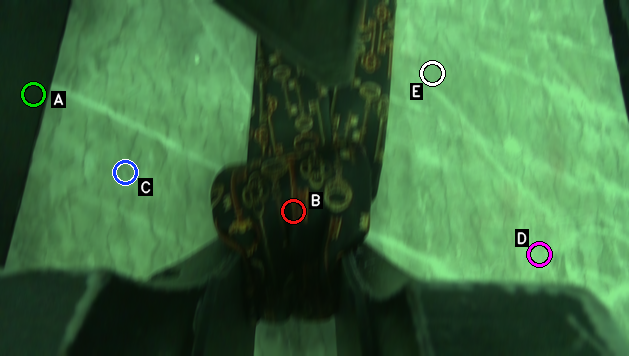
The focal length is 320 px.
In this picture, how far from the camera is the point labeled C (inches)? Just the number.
6.3
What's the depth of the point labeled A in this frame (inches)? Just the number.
6.3
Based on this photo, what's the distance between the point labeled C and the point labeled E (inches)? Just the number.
6.9
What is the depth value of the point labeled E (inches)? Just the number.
7.3
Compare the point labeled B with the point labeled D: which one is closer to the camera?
point labeled B
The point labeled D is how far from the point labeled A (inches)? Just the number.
10.6
